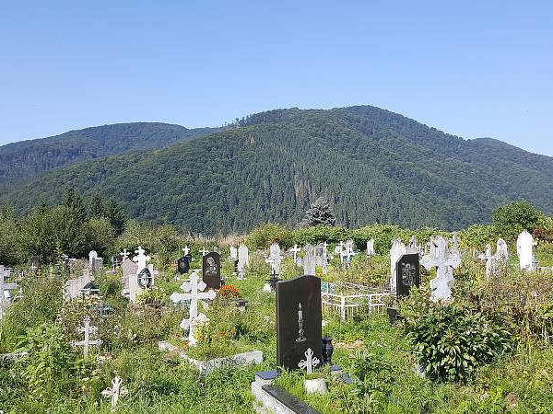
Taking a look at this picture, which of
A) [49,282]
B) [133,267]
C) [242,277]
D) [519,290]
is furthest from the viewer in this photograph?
[242,277]

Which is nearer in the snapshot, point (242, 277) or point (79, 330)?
point (79, 330)

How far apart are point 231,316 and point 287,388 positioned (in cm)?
501

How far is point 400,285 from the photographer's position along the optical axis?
1446 centimetres

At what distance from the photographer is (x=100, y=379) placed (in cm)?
803

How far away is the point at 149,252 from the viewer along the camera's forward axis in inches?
1429

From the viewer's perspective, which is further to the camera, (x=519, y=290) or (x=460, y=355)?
(x=519, y=290)

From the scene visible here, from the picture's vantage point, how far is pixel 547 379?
7182mm

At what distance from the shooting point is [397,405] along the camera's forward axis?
22.5 ft

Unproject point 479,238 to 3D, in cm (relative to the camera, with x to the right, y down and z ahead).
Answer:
(1331, 209, 3410)

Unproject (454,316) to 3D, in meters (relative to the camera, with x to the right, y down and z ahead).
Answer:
(2.84, 1.75, 8.30)

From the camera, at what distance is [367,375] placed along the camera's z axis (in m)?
7.05

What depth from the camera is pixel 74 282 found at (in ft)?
52.5

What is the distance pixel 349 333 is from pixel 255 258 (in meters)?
16.1

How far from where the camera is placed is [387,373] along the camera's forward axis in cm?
774

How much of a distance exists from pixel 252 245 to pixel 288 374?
3031 centimetres

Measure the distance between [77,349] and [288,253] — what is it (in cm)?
2354

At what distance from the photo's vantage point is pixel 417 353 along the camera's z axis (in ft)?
27.5

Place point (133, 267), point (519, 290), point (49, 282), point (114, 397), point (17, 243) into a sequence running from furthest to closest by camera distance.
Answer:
point (17, 243), point (133, 267), point (49, 282), point (519, 290), point (114, 397)

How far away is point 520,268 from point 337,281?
307 inches

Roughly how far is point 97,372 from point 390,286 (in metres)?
11.3

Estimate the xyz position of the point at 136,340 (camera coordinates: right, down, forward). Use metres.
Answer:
(-3.09, 2.98, 11.90)

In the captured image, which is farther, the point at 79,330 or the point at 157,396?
the point at 79,330
